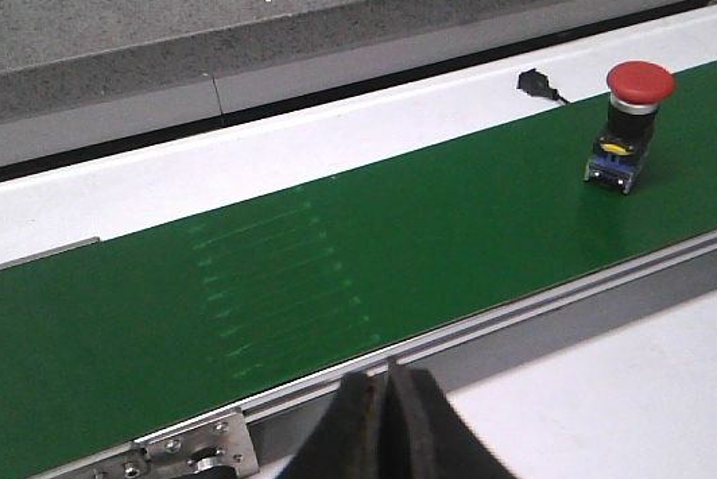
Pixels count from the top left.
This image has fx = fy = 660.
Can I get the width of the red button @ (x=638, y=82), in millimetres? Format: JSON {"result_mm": 35}
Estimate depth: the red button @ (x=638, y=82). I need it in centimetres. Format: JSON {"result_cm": 37.1}
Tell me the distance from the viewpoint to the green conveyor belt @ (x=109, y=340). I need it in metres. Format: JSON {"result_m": 0.368}
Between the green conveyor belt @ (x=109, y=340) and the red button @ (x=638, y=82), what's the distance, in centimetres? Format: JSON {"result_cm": 32.7}
